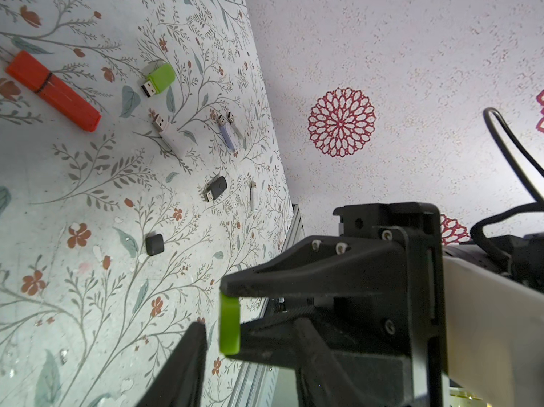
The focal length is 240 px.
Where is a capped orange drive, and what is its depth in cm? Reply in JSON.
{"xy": [52, 91], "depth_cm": 16.5}
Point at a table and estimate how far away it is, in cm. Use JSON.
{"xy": [37, 204], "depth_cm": 15.4}
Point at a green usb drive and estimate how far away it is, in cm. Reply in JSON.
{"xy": [158, 78], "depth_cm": 26.4}
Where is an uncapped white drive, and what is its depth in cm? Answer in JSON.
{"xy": [169, 132], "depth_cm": 26.8}
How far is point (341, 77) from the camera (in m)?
0.622
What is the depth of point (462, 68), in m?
0.544
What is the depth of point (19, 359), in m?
0.136
